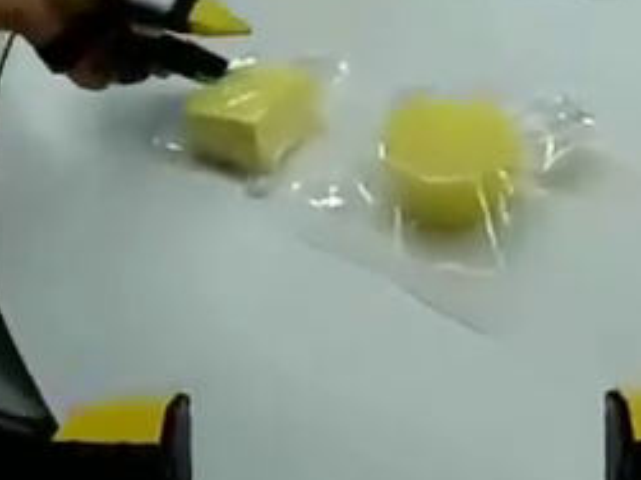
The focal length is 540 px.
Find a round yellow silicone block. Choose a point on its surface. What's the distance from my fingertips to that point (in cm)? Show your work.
Where the fingertips would meet: pixel (440, 383), depth: about 12.8 cm
Round yellow silicone block: pixel (450, 151), depth: about 28.6 cm
Forward = object depth - fingertip depth = 28.6 - 12.8 = 15.8 cm
Right of the fingertips: about 1.8 cm
Down from the fingertips: about -6.1 cm
Straight-line distance = sqrt(forward^2 + right^2 + down^2) = sqrt(15.8^2 + 1.8^2 + (-6.1)^2) = 17.0 cm
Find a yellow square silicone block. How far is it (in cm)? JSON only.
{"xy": [256, 113], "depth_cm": 35.4}
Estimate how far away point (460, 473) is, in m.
0.187
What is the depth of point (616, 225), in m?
0.270
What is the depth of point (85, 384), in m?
0.249
